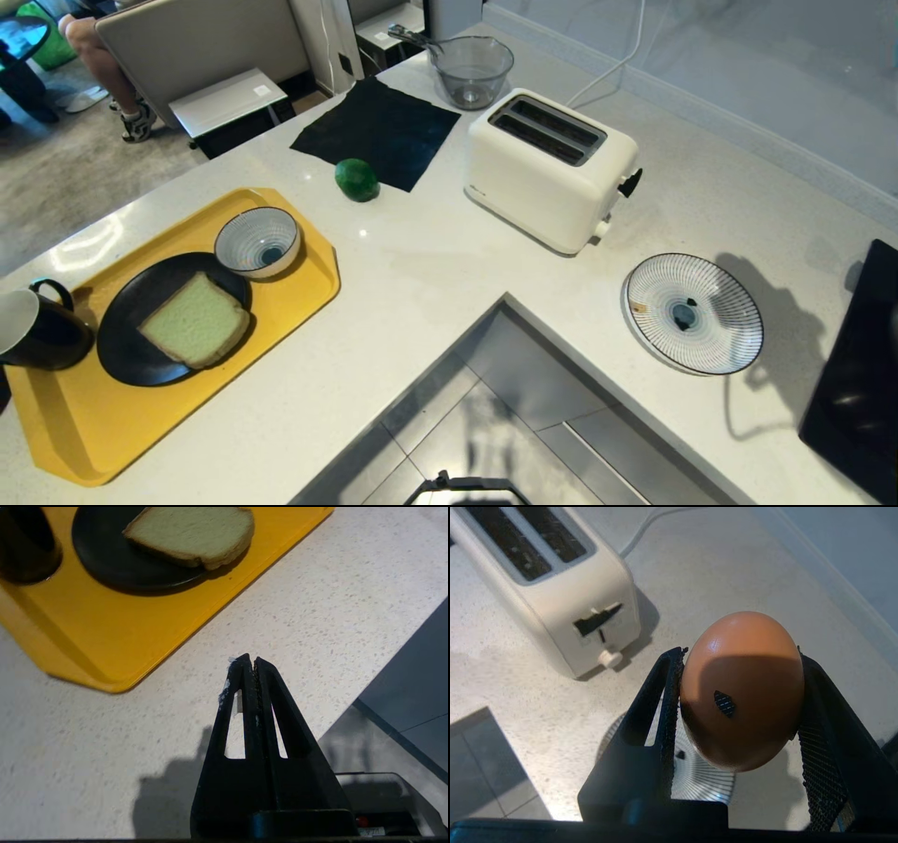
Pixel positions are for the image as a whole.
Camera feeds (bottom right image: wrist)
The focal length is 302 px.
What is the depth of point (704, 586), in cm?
53.3
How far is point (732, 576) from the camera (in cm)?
55.1
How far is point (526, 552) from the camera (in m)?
0.311
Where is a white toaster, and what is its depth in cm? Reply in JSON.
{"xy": [548, 587], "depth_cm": 30.3}
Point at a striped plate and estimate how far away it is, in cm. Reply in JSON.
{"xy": [689, 778], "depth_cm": 41.0}
